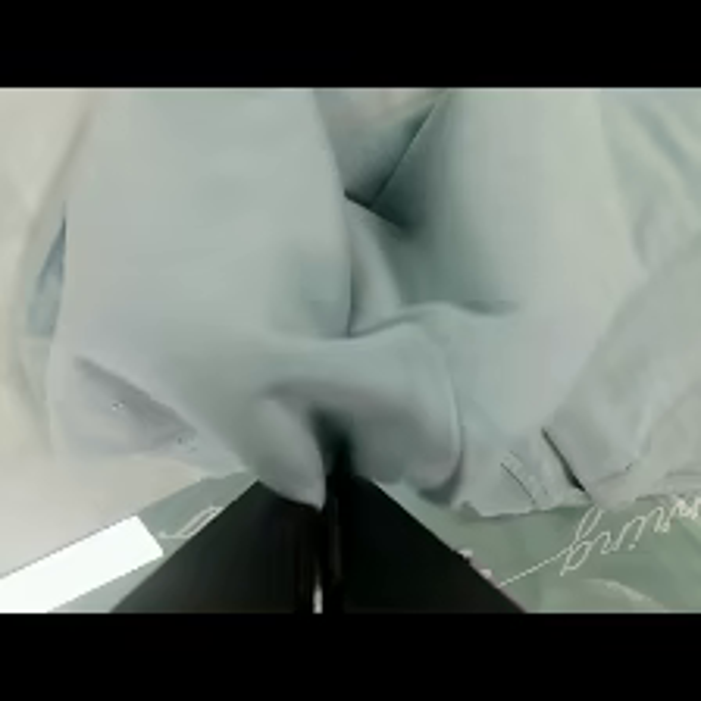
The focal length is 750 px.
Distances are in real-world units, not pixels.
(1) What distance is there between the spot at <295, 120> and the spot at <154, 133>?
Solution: 4.6 centimeters
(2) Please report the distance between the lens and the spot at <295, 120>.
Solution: It's about 24.7 centimeters away.
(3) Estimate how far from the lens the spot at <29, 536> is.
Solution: 29.8 centimeters.
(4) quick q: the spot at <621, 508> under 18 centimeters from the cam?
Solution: No
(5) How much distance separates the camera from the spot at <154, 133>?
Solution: Somewhere near 24.2 centimeters.
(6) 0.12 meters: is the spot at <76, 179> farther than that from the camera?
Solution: Yes
